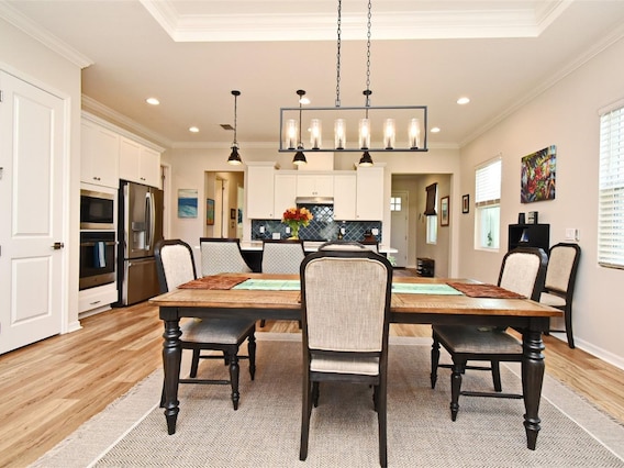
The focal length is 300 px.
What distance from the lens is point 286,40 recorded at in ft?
8.98

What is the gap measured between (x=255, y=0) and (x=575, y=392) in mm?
3764

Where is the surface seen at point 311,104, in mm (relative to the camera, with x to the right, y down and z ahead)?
(1, -1785, 4180)

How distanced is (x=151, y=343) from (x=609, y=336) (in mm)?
4015

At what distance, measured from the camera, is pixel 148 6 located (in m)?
2.45

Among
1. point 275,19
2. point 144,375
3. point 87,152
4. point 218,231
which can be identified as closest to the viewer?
point 144,375

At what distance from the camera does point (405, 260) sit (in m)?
8.72

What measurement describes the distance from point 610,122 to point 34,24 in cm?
499

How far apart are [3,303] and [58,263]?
0.54 meters

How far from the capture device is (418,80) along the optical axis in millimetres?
3376

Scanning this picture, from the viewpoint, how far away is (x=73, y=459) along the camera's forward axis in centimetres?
143

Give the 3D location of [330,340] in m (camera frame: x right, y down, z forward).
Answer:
(0.08, 0.48, 1.35)

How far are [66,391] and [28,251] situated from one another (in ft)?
4.69

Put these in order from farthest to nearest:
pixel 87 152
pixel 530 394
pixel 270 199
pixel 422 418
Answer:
pixel 270 199
pixel 87 152
pixel 422 418
pixel 530 394

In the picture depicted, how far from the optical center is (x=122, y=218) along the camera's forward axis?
4.11 meters

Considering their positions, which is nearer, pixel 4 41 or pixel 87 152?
pixel 4 41

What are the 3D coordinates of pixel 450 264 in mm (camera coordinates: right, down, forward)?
(2750, 596, 5834)

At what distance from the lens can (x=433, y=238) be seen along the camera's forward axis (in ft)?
24.2

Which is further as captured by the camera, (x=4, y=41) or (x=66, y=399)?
(x=4, y=41)

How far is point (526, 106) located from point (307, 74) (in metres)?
2.73

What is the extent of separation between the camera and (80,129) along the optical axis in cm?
348

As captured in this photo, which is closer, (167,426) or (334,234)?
(167,426)

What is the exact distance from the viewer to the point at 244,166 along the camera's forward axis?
21.0 ft
